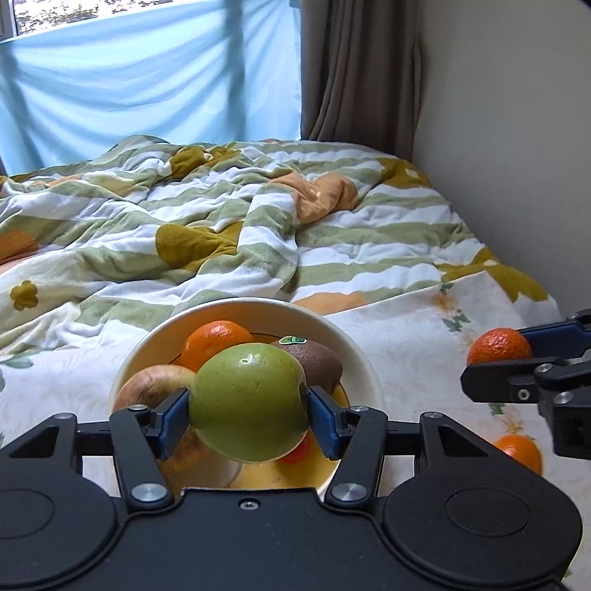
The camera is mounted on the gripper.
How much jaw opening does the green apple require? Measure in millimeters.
45 millimetres wide.
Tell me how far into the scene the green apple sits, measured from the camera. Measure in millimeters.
Estimated at 120 millimetres.
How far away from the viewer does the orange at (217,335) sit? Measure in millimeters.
I'd estimate 238 millimetres.
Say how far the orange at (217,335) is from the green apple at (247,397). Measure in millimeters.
Just about 121 millimetres.
